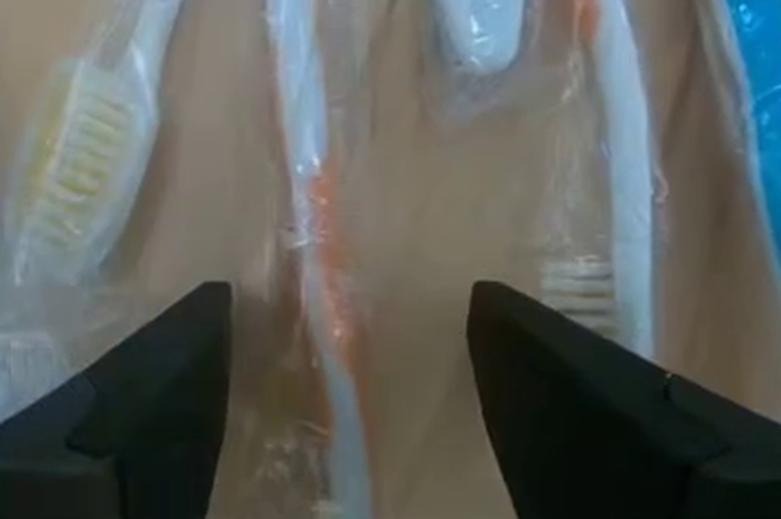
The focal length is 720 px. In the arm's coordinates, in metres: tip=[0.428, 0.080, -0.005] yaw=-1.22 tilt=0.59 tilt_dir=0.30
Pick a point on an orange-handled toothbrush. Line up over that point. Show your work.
Orange-handled toothbrush: pixel (304, 172)
Where the gripper would land: (361, 303)
Offset right in the picture ≈ -0.008 m
Offset up in the picture ≈ 0.021 m
Picture right, in the arm's axes = (cos(yaw), sin(yaw)) = (cos(-1.22), sin(-1.22)) = (0.344, -0.939)
Picture up, in the arm's axes = (-sin(yaw), cos(yaw)) = (0.939, 0.344)
Move = offset right × picture right + offset up × picture up = -0.008 × (0.344, -0.939) + 0.021 × (0.939, 0.344) = (0.017, 0.015) m
Target = tip + move = (0.428, 0.080) + (0.017, 0.015) = (0.445, 0.095) m
Distance to move = √(0.017² + 0.015²) = 0.023 m
Lined up before moving (within 0.02 m)? 0.023 ≥ 0.02, so no
